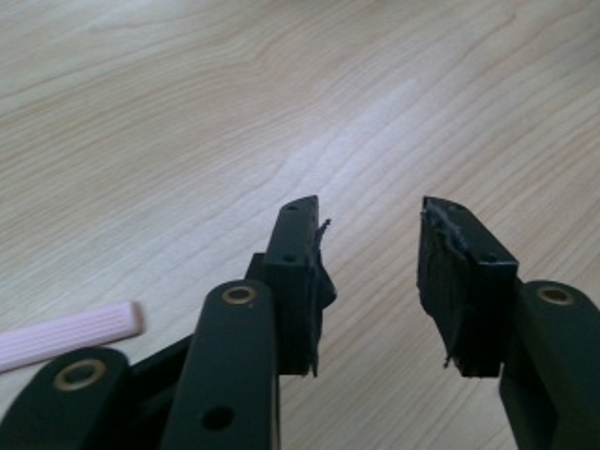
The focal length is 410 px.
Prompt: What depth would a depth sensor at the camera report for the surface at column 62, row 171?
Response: Looks like 16.3 cm.

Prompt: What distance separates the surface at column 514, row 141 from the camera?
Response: About 19.0 cm.

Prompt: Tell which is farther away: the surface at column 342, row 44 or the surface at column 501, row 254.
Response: The surface at column 342, row 44 is further away.

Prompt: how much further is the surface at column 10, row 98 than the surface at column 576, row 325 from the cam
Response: About 10.7 cm further away.

